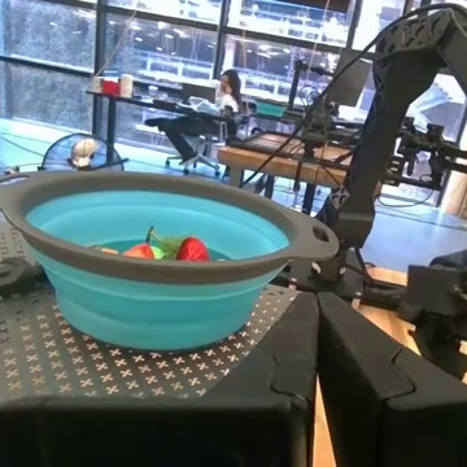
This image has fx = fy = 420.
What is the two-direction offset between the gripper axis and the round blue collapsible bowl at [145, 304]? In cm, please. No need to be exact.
9cm left; 6cm down

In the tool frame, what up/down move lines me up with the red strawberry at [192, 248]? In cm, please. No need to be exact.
6cm down

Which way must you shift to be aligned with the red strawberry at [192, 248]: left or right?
left

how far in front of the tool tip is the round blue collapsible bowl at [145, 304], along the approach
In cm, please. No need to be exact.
11cm

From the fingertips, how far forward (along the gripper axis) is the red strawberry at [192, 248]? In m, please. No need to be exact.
0.20m

